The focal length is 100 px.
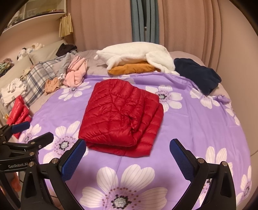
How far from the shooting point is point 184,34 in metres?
0.826

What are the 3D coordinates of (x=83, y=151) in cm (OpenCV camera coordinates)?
(-5.3, 4.8, 9.8)

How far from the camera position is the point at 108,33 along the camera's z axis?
103.7cm

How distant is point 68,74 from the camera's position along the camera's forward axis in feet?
2.059

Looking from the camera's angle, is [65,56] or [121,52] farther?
[65,56]

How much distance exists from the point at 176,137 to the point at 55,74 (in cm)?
114.1

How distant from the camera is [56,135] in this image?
34.0 centimetres

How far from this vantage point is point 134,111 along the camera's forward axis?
28.1 cm

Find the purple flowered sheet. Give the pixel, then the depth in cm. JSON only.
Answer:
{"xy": [193, 119], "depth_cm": 36.4}

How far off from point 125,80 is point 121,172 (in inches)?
20.12

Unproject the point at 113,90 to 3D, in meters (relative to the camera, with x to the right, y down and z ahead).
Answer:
(-0.049, -0.059, 0.308)

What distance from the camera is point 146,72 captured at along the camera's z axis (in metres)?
0.566

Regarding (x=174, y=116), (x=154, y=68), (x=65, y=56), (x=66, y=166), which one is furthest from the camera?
(x=65, y=56)

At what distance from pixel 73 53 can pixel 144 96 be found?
4.162 feet

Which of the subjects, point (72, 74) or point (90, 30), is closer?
point (72, 74)

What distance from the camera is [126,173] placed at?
0.792 feet

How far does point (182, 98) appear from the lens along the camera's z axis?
48.1cm

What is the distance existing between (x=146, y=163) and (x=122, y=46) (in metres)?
0.681
